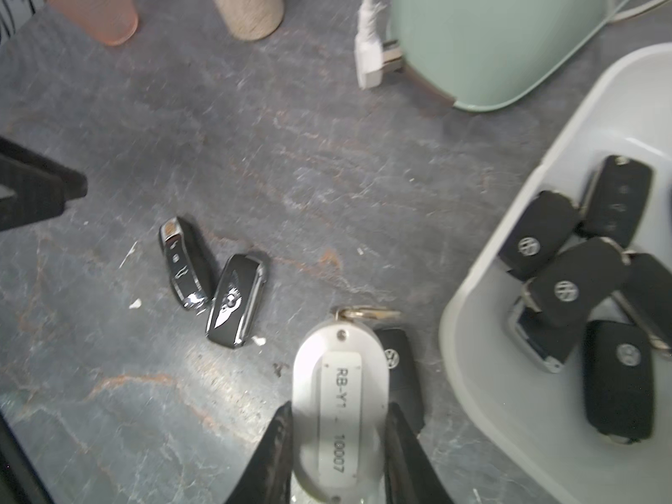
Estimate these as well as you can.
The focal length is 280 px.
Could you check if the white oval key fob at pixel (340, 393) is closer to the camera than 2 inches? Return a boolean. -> false
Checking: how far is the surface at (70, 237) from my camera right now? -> ~11 inches
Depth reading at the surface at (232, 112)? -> ~11 inches
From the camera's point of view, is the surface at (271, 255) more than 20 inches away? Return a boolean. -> false
